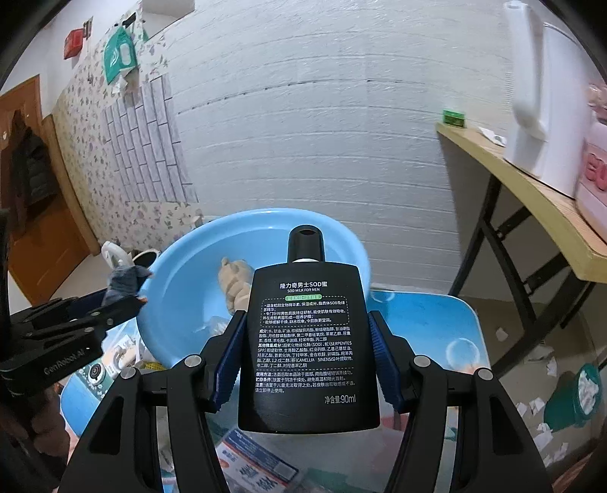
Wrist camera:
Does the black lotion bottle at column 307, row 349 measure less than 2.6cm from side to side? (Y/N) N
